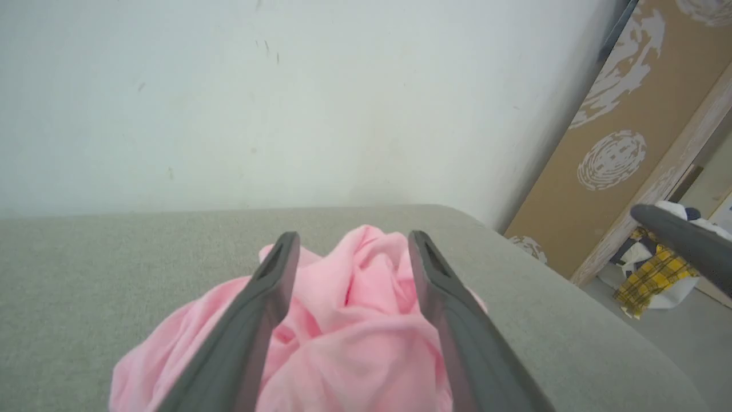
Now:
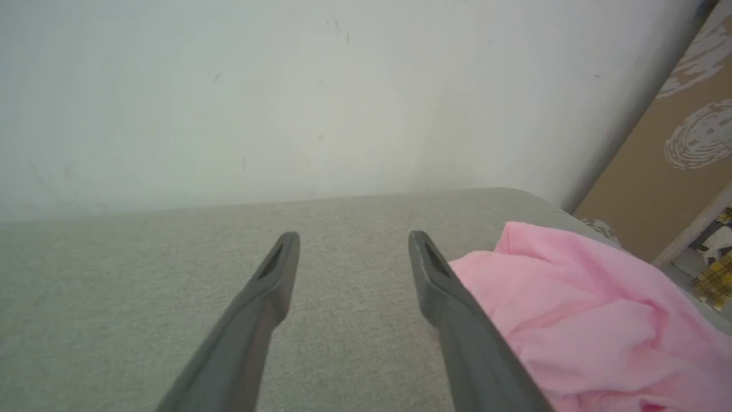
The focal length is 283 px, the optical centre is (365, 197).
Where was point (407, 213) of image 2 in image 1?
[331, 223]
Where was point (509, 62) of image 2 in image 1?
[435, 90]
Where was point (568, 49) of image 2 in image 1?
[487, 82]
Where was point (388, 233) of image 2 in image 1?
[306, 240]
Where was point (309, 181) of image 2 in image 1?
[241, 194]
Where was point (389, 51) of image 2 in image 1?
[320, 73]
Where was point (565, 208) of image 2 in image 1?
[498, 226]
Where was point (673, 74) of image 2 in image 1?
[582, 108]
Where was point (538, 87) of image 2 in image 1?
[463, 114]
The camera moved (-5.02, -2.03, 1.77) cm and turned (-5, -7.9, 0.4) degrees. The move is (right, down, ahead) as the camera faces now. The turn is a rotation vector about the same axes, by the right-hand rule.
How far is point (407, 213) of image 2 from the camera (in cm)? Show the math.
Match in image 1: (331, 223)
Lens distortion: small
Corrected for the turn = (331, 223) rotated by (5, 7.9, -0.4) degrees = (370, 198)
Parallax in x = 370 - 407 = -37 px
Pixels from centre = 370 - 365 = 5 px
Depth = (focal length * move right - pixels from centre * move ahead) / parallax = (283 * (-5.02) - 5 * 1.77) / (-37) = (-1420.66 - 8.85) / (-37) = -1429.51 / (-37) = 38.6 cm
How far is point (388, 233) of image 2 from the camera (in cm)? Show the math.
Match in image 1: (306, 240)
Lens distortion: small
Corrected for the turn = (306, 240) rotated by (5, 7.9, -0.4) degrees = (346, 215)
Parallax in x = 346 - 388 = -42 px
Pixels from centre = 346 - 365 = -19 px
Depth = (focal length * move right - pixels from centre * move ahead) / parallax = (283 * (-5.02) - (-19) * 1.77) / (-42) = (-1420.66 - (-33.63)) / (-42) = -1387.03 / (-42) = 33.0 cm
